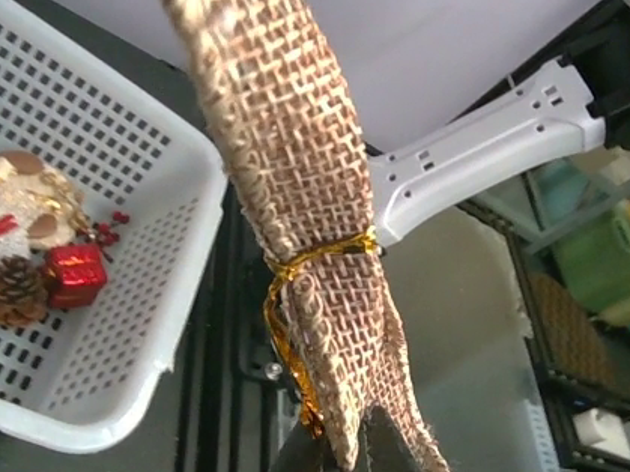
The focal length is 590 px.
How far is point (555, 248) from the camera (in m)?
3.033
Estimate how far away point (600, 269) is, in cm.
283.2
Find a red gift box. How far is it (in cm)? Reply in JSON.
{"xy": [77, 277], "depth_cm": 40.3}
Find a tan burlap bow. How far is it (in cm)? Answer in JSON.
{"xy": [263, 69], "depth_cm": 7.4}
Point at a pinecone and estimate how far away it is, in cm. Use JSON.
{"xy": [14, 295], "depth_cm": 36.9}
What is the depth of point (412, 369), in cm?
66.9
